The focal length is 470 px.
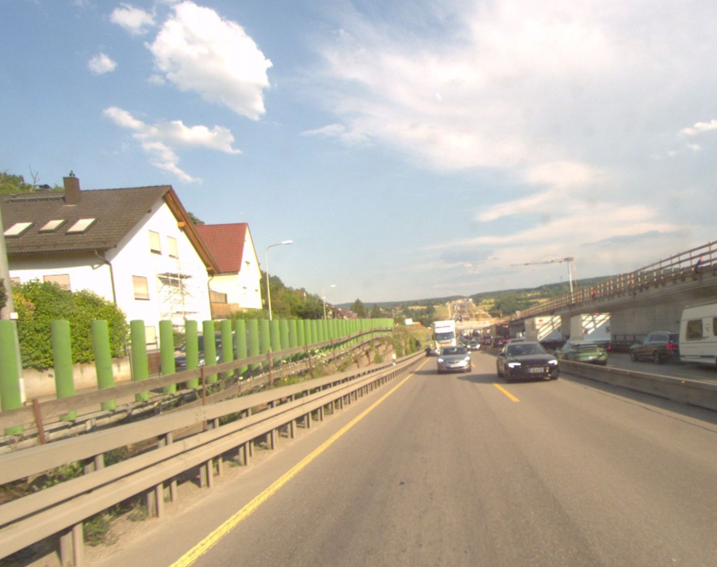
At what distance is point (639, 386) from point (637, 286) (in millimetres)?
27253

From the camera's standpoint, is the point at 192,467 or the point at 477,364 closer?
the point at 192,467

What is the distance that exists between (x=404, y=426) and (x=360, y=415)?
2.26m

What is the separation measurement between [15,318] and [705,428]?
16.9m

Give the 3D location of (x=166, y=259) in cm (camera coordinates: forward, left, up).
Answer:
(3146, 1110, 113)

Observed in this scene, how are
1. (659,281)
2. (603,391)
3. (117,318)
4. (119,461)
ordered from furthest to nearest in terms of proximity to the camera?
(659,281) > (117,318) > (603,391) > (119,461)

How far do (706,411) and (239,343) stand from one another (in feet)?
31.6

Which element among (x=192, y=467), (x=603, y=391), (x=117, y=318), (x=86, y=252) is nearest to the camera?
(x=192, y=467)

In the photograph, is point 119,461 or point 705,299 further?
point 705,299

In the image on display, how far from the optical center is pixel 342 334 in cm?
1930

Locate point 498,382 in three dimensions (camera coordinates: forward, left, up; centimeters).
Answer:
(1754, -560, -388)

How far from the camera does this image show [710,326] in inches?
577

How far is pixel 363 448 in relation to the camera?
7.66 meters

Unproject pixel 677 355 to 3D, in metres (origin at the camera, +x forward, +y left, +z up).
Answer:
(17.81, -13.68, -2.99)

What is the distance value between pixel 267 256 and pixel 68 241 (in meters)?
11.0

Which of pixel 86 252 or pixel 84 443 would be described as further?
pixel 86 252

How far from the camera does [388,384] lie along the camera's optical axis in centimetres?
2096

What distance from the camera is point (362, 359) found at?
2035 cm

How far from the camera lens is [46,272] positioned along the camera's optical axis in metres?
25.9

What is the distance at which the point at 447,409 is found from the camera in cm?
1151

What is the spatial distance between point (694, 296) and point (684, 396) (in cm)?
2317

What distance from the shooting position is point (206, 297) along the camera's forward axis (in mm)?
36262

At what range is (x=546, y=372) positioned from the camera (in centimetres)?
1639
